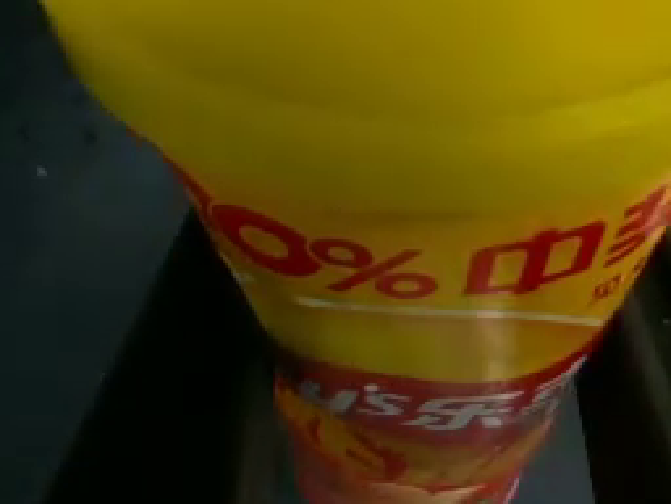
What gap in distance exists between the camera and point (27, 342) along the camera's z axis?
0.334 meters

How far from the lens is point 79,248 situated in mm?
357

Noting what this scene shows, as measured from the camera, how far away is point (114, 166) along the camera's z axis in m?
0.379

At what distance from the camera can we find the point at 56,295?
345 mm

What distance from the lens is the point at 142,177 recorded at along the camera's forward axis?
0.375 m

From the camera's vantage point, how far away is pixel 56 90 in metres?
0.352

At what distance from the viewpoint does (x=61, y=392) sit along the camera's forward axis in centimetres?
32.3
